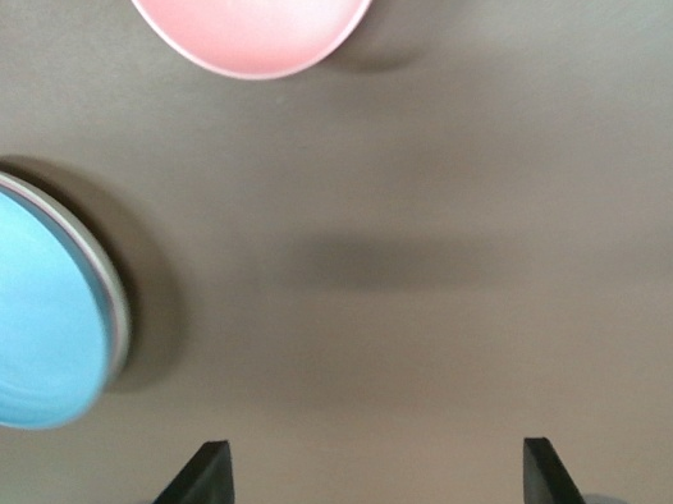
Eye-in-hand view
[INFO] forward gap from fingertips along the approach axis to the pink plate near (248,17): 13.6 cm
[INFO] the light blue plate near (64,307) left or right of hand: Left
[INFO] wrist-cam gripper alignment to the pink plate near (248,17): Left by 8.0 cm / up by 18.5 cm
[INFO] the light blue plate near (64,307) up/down from approach axis (gripper frame): Up by 0.5 cm
